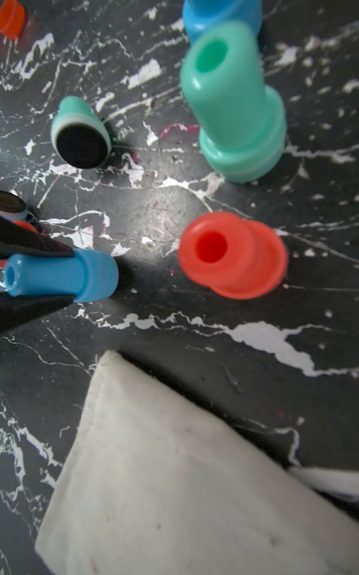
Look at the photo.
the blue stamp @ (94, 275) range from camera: 93 mm
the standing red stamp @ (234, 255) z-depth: 44 mm
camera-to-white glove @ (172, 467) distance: 85 mm
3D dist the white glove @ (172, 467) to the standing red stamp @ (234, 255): 95 mm
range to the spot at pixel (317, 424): 67 mm
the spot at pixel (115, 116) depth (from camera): 113 mm
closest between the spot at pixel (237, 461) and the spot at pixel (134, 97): the spot at pixel (237, 461)
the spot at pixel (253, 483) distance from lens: 71 mm
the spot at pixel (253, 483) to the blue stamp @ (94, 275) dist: 98 mm
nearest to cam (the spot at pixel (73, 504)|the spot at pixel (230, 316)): the spot at pixel (230, 316)
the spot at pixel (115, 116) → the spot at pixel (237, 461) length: 173 mm
